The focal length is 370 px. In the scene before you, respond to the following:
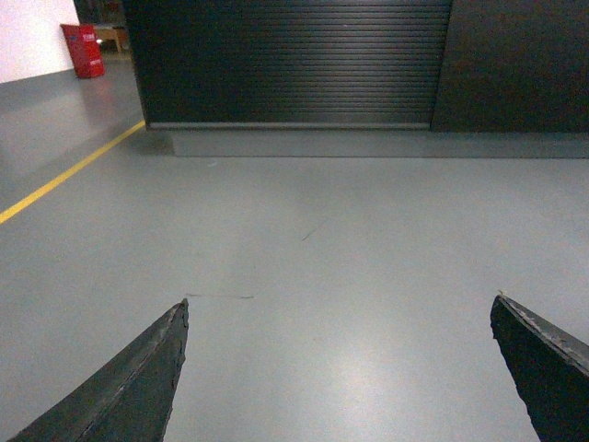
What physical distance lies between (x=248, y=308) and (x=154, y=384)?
2.863ft

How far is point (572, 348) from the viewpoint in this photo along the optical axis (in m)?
0.077

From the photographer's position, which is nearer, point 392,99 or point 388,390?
point 388,390

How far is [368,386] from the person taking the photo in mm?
748

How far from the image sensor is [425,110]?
172.5 centimetres

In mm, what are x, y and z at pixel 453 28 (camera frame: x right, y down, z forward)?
(620, -834, 1530)

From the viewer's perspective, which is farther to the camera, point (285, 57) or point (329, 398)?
point (285, 57)

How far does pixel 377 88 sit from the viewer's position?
1.696m

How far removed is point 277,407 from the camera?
2.335ft

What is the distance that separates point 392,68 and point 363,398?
142.7 cm

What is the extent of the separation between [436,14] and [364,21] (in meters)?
0.296

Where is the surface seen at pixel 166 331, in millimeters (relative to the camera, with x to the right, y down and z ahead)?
(-32, 24, 85)

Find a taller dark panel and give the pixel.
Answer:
[515, 64]

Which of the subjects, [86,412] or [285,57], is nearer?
[86,412]

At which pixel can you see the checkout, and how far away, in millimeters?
(286, 60), 1659 millimeters

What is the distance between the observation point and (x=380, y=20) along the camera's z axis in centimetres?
156.0

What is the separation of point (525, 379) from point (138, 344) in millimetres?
87

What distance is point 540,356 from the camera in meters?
0.079

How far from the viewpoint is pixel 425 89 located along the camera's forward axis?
1.681 m
